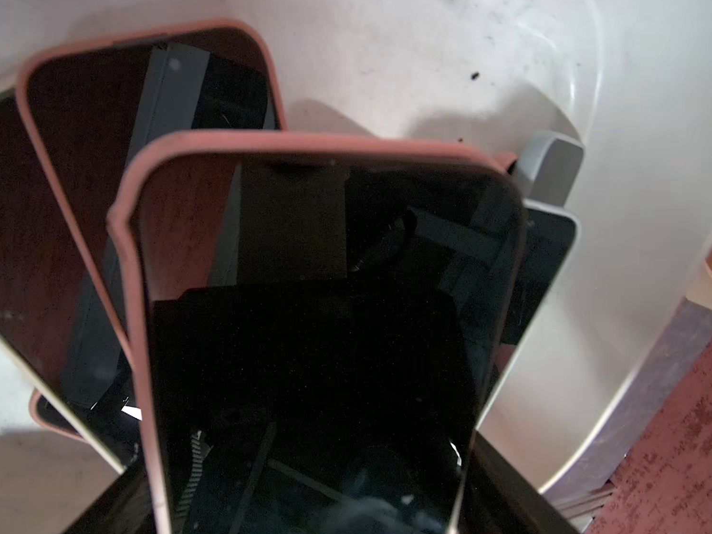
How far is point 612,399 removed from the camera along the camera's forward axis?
220 millimetres

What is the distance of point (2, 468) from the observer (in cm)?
12.2

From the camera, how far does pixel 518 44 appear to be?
6.73 inches

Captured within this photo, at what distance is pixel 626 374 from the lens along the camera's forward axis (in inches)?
8.48

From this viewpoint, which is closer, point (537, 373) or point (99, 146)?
point (99, 146)

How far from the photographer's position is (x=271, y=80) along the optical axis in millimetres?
109

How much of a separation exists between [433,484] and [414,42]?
15.6 cm

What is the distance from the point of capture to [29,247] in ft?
0.292

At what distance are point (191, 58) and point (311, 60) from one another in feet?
0.178

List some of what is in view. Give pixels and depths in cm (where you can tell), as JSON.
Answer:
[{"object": "pink-cased phone", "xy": [307, 347]}, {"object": "rounded white storage box", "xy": [406, 49], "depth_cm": 14.5}]

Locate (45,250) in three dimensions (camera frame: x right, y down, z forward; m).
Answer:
(-0.100, -0.005, 0.091)

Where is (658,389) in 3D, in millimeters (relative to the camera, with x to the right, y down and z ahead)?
(437, 167, 536)

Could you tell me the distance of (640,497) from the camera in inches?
24.98

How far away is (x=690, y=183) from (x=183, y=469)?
252 millimetres

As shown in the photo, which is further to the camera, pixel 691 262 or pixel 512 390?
pixel 512 390

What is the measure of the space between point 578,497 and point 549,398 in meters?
0.489

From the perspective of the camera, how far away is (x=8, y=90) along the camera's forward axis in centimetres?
8.0
